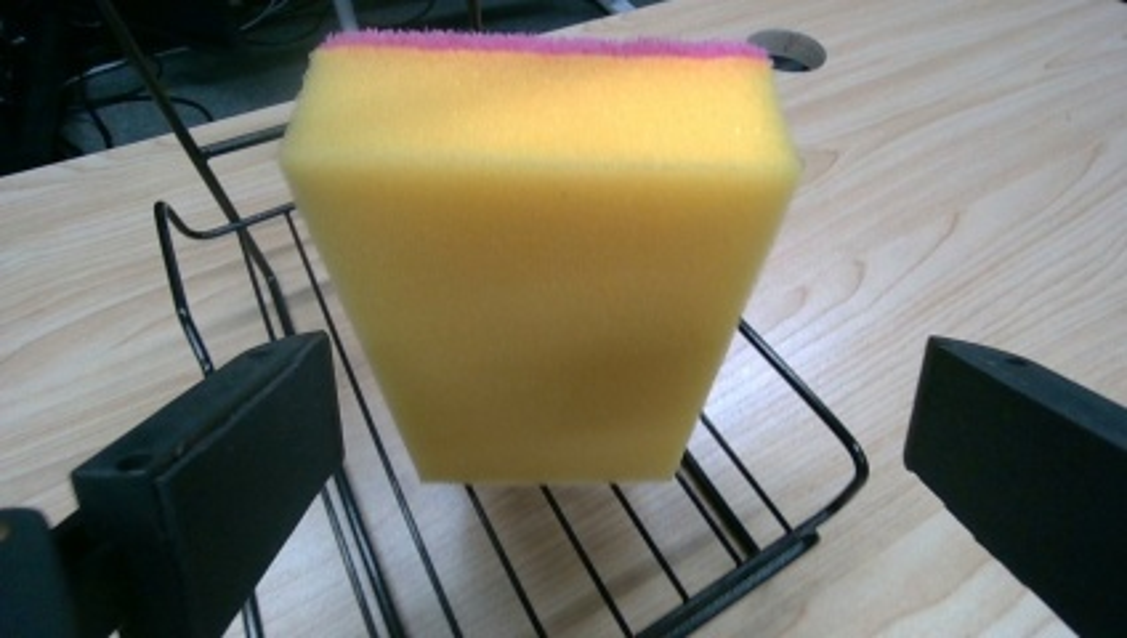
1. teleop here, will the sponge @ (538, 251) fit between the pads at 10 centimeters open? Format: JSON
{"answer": true}
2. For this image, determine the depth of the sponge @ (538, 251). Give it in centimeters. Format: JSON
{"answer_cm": 8.6}
